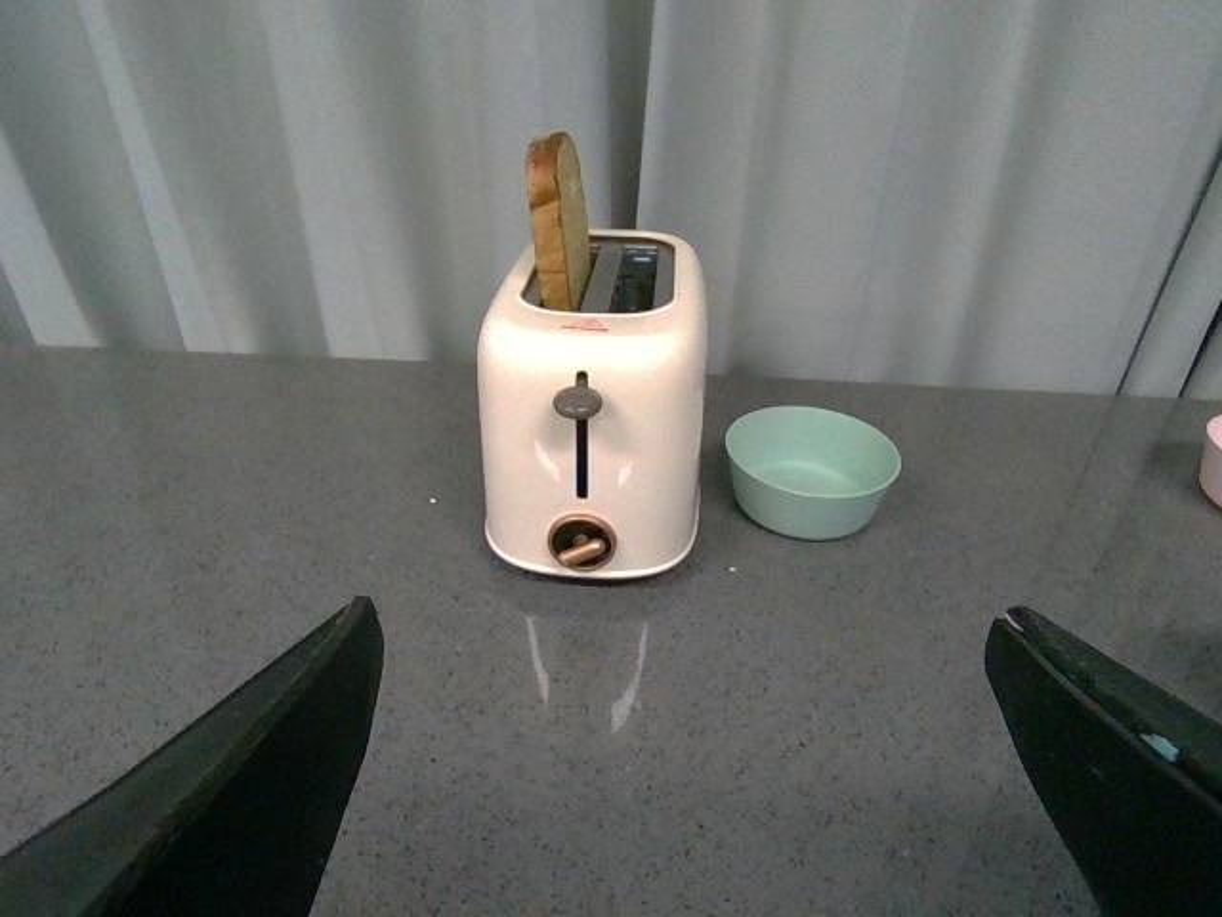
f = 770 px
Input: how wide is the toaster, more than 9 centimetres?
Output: Yes.
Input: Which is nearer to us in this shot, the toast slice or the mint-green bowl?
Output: toast slice
